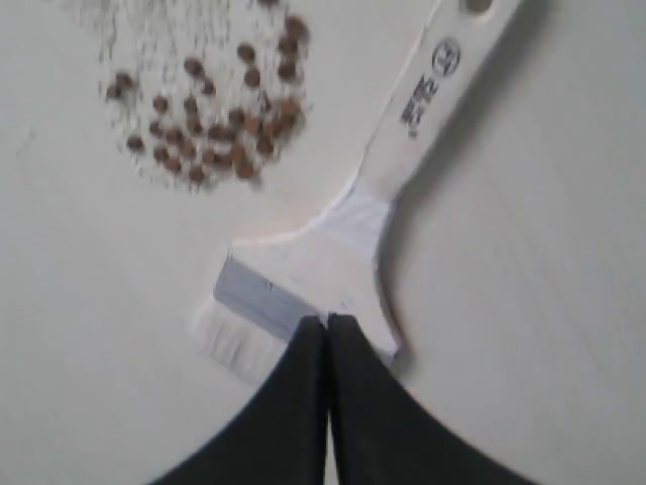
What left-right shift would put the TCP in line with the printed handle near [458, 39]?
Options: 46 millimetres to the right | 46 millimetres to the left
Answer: 46 millimetres to the right
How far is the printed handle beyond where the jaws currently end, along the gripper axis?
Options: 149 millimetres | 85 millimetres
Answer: 85 millimetres
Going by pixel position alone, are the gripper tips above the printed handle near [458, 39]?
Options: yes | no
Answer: no
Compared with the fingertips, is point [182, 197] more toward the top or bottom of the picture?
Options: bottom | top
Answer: top
